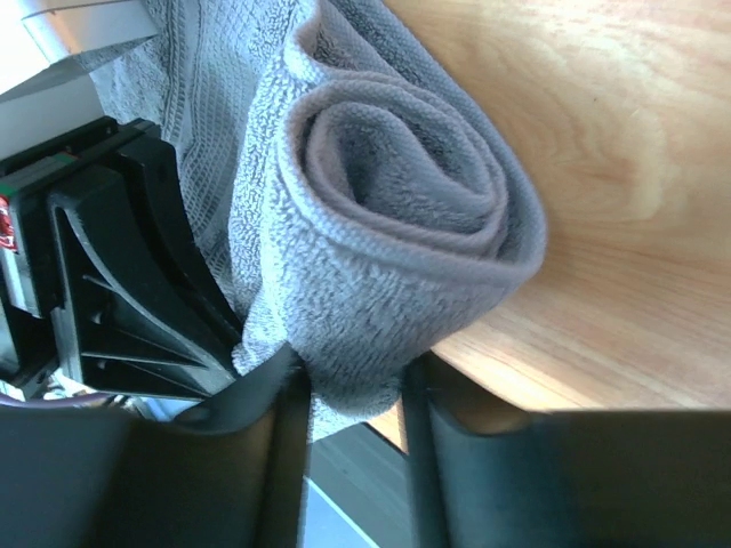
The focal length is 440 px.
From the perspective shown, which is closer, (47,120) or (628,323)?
(628,323)

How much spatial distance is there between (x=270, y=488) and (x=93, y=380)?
16.0cm

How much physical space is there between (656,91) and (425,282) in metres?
0.060

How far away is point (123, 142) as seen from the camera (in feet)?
0.508

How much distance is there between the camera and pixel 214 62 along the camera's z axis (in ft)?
0.507

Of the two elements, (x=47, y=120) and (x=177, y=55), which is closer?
(x=47, y=120)

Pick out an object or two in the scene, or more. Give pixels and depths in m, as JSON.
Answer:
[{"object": "grey towel", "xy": [388, 194], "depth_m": 0.104}]

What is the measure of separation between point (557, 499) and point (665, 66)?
0.292ft

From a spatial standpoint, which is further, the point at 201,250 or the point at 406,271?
the point at 201,250

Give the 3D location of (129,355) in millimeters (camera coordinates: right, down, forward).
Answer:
(-93, 34, 178)

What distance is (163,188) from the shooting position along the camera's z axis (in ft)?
0.544

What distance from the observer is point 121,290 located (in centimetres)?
15.1

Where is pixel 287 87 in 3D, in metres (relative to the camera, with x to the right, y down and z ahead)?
(-0.018, -0.046, 0.109)

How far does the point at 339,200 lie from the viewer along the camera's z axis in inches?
3.63

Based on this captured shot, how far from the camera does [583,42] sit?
0.093 metres

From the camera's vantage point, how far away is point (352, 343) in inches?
4.10

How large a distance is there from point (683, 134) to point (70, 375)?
221 mm

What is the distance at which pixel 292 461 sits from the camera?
0.271ft
